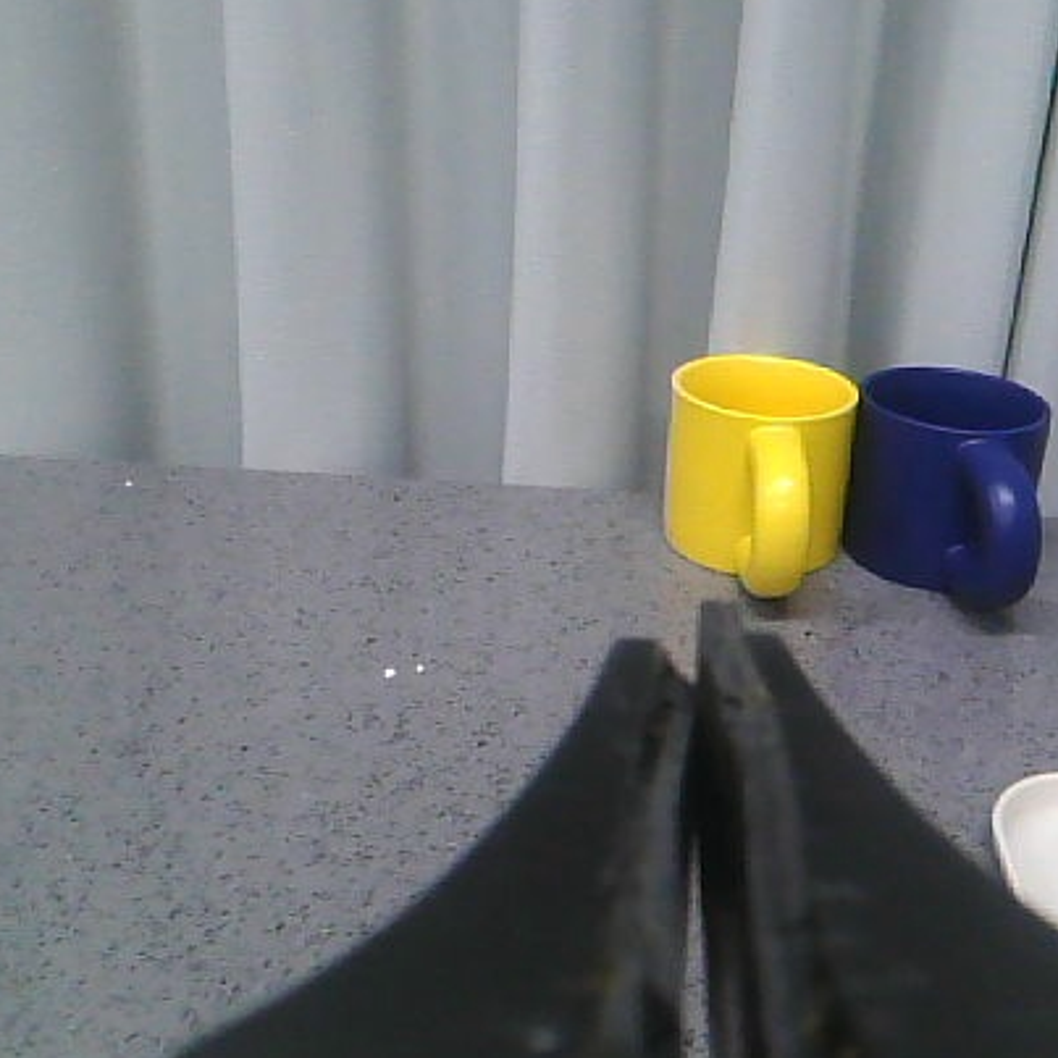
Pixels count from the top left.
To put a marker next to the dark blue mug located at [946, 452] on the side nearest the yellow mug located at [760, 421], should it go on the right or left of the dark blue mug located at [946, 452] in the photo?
left

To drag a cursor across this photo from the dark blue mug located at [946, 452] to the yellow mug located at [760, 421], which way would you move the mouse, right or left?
left

